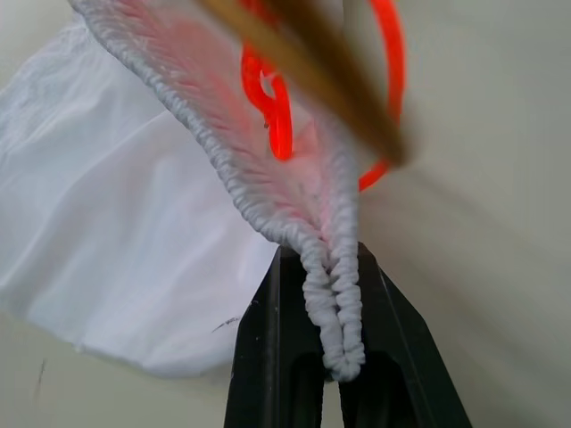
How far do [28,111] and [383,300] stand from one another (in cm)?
27.0

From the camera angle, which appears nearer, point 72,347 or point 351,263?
point 351,263

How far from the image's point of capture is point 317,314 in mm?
61

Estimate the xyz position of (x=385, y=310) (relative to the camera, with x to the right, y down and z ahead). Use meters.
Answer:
(0.018, 0.017, 0.062)

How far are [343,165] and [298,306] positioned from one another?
0.03m

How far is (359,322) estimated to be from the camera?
60 millimetres

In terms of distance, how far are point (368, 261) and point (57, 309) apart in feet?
0.60

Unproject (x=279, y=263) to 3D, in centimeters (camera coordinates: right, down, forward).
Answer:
(-0.1, 0.9, 6.7)

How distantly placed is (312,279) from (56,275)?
180 millimetres

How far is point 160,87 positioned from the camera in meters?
0.09

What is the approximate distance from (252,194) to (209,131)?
0.02 m

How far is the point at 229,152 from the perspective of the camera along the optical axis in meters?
0.08

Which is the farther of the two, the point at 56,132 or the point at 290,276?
the point at 56,132

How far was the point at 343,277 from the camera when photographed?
0.06m

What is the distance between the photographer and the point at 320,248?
68 millimetres

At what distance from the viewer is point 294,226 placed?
70mm

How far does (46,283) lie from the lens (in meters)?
0.19

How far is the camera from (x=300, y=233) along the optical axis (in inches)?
2.72

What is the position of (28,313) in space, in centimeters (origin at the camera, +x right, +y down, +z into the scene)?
(-14.1, 5.4, 19.4)

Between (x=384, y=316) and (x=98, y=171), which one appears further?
(x=98, y=171)
